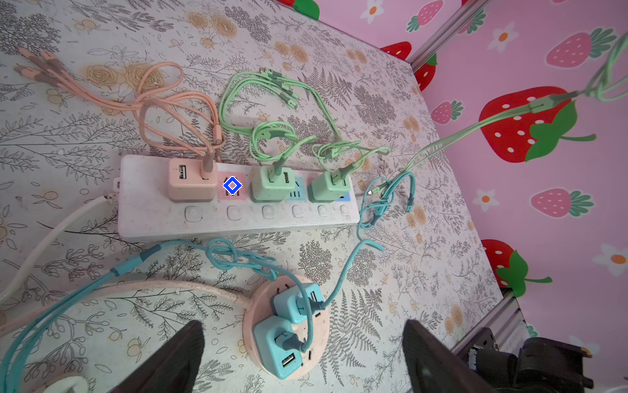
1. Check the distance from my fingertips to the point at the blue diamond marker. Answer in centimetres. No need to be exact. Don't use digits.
Twenty centimetres.
